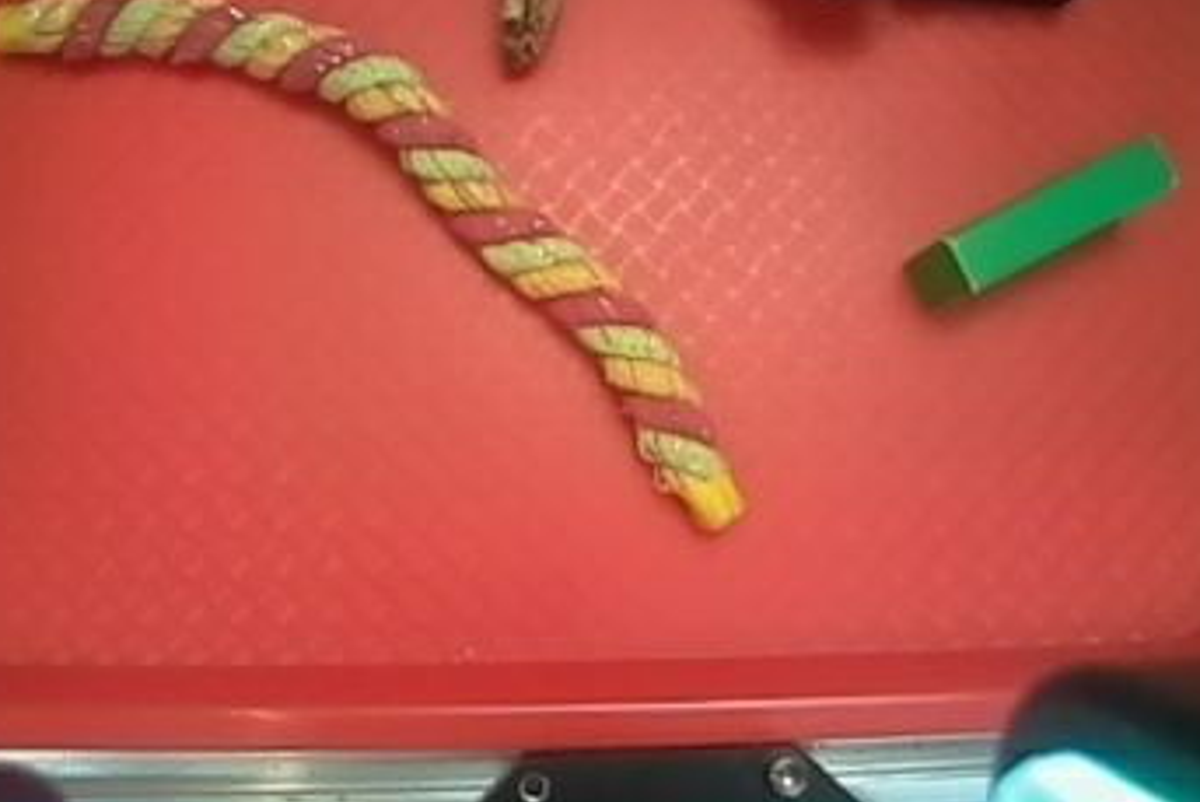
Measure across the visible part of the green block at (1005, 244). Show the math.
Actual size ≈ 7.0 cm
Edge pixels: (914, 292), (1169, 159)
Apparent size = √((1169 - 914)² + (292 - 159)²) = 288 px
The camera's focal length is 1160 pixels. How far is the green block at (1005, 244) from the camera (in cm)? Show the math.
Distance = focal length × actual size / apparent size = 1160 × 7.0 / 288 = 28.2 cm
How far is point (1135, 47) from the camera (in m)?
0.305
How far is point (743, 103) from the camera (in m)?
0.299
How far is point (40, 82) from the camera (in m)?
0.291
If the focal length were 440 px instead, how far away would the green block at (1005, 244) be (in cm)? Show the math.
Distance = focal length × actual size / apparent size = 440 × 7.0 / 288 = 10.7 cm
